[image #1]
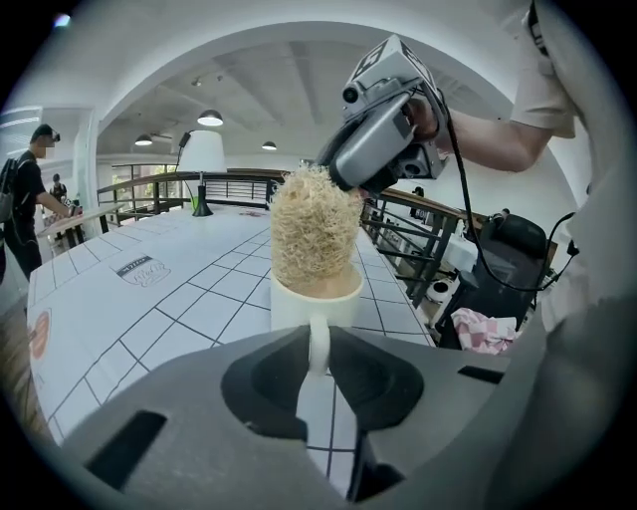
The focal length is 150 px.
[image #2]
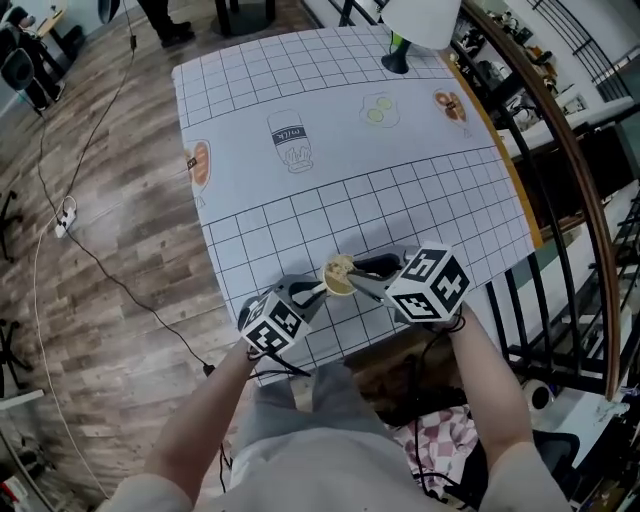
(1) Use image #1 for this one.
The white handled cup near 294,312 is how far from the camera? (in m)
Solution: 0.115 metres
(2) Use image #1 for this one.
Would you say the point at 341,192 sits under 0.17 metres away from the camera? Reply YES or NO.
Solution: YES
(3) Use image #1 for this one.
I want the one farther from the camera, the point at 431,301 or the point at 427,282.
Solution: the point at 431,301
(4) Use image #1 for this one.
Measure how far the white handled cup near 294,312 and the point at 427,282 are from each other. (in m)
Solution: 1.343 metres
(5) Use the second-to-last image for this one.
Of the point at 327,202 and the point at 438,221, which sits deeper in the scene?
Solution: the point at 438,221
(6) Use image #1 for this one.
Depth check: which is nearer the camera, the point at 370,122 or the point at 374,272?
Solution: the point at 370,122
